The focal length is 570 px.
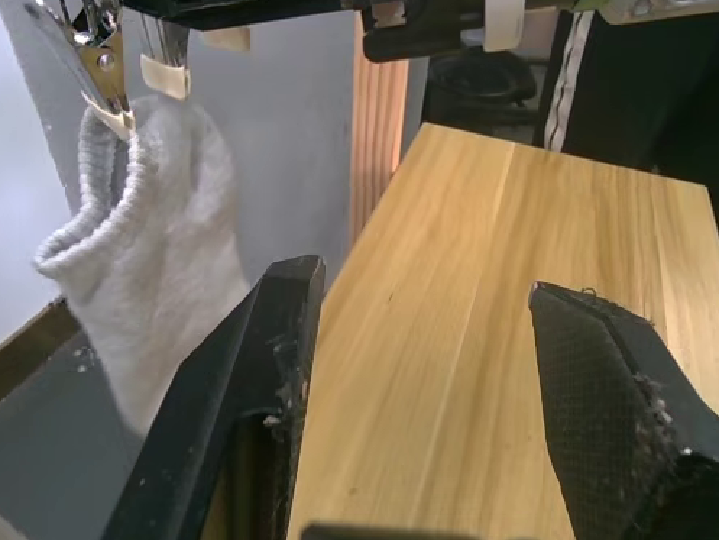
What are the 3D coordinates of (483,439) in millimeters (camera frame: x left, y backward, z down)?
(-70, -319, 96)

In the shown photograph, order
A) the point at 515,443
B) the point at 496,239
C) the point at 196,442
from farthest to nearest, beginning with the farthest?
the point at 496,239, the point at 515,443, the point at 196,442

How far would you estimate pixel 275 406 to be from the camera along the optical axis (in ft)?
0.20

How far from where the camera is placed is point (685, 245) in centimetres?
43.2

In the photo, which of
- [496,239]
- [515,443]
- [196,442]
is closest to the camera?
[196,442]

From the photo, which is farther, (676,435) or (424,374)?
(424,374)

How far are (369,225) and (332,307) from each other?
96 mm

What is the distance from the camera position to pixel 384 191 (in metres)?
0.53

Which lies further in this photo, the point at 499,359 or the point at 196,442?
the point at 499,359

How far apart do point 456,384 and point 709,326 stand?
0.18m

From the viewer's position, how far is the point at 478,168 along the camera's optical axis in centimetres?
52.8

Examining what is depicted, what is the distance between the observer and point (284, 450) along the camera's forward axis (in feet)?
0.21

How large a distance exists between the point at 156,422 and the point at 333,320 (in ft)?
1.07

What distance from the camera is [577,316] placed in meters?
0.08

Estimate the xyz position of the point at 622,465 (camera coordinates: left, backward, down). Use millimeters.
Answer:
(-31, -66, 23)

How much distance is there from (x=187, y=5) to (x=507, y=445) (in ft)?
0.88

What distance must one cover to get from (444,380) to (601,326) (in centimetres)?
28.2

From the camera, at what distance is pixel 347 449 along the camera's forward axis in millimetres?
321

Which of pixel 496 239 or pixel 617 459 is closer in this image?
pixel 617 459

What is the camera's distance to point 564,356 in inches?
3.38

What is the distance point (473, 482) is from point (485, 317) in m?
0.12

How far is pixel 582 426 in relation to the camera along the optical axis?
3.04 inches

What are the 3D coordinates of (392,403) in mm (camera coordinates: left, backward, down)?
(-20, -341, 80)
